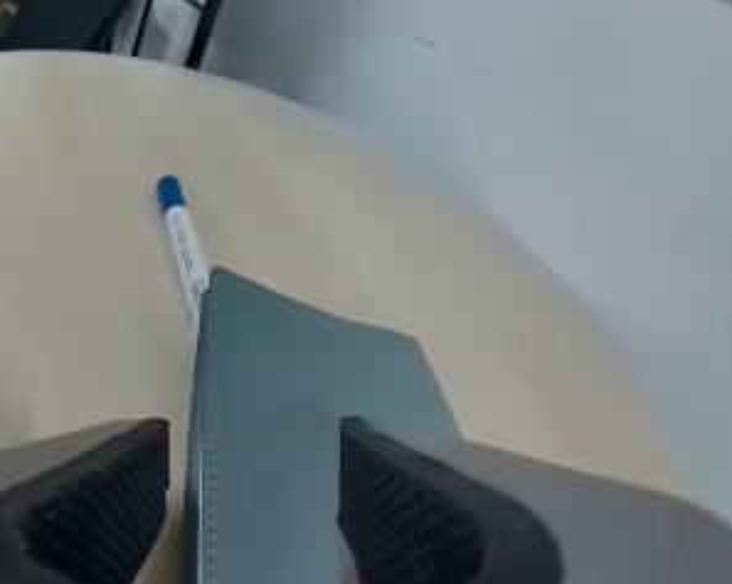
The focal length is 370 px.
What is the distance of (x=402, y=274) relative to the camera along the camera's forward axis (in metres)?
0.336

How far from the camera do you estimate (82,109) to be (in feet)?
0.826

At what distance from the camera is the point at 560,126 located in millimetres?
676

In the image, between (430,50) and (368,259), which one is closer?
(368,259)

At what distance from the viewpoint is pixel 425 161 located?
87.2 centimetres

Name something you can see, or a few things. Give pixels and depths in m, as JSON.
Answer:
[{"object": "blue-capped white pen", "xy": [181, 250], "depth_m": 0.190}]

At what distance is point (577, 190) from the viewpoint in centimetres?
67.1

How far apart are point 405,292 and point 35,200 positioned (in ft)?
0.914

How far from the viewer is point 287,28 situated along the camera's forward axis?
115.7 cm

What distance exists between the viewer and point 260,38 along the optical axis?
1267mm

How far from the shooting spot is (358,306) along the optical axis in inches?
10.37

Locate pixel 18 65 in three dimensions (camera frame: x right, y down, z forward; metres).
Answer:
(-0.375, -0.254, 0.246)

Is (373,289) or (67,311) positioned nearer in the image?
(67,311)

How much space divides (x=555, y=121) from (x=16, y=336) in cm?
84.0

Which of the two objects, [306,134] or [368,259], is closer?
[368,259]

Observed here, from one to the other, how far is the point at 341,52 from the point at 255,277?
3.478ft

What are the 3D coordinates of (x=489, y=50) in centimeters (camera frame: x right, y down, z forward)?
(29.9, -50.6, 73.9)

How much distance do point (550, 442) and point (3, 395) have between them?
33.3 cm
